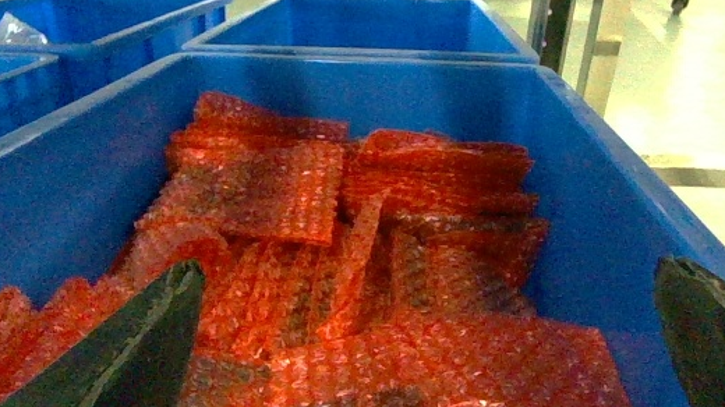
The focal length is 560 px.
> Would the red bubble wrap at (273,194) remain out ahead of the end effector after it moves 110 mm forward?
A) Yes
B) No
A
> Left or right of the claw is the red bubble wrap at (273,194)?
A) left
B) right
A
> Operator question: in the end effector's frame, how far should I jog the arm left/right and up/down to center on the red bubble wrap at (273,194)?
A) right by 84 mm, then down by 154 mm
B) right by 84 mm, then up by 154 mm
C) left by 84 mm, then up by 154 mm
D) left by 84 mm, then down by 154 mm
D
